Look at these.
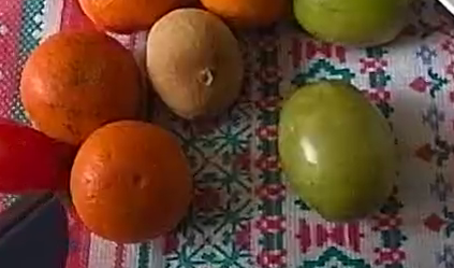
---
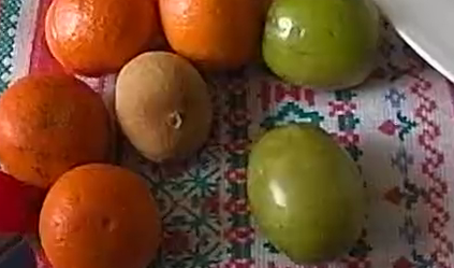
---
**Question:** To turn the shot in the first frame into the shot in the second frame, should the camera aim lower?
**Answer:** no

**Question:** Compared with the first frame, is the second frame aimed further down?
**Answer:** no

